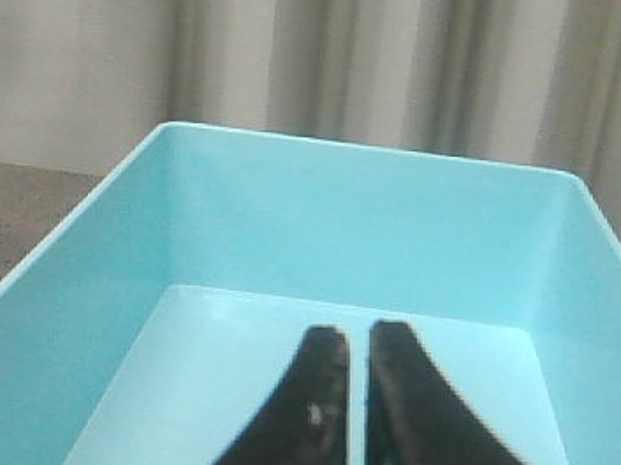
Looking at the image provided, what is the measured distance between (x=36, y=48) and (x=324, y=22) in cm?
21.9

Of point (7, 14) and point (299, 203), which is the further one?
point (7, 14)

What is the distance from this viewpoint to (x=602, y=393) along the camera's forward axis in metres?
0.38

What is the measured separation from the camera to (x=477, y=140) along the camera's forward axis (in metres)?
0.68

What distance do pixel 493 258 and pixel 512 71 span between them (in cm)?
19.2

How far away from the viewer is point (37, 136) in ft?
2.27

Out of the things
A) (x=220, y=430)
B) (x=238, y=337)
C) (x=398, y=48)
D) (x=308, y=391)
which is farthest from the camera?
(x=398, y=48)

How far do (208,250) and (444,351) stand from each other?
0.500 ft

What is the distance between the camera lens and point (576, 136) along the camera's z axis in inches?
26.22

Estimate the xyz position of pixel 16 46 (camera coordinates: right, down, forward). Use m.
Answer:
(-0.221, -0.141, 0.664)

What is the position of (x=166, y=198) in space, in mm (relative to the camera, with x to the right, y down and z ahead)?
(-84, -20, 510)

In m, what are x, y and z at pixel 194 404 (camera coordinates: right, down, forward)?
(-0.055, 0.082, 0.426)

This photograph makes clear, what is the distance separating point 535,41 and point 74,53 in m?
0.34

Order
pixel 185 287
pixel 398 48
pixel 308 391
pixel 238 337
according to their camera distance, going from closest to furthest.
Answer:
pixel 308 391, pixel 238 337, pixel 185 287, pixel 398 48

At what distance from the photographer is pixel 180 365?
455mm

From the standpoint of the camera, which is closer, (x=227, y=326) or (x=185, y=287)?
(x=227, y=326)

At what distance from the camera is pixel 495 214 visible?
1.641 ft

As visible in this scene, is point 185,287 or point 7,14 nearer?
point 185,287

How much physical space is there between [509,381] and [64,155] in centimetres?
40.3

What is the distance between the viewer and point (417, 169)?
0.50 m

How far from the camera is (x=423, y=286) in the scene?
1.709 feet

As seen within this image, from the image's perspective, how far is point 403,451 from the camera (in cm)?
8.4

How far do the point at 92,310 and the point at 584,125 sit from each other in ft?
1.40
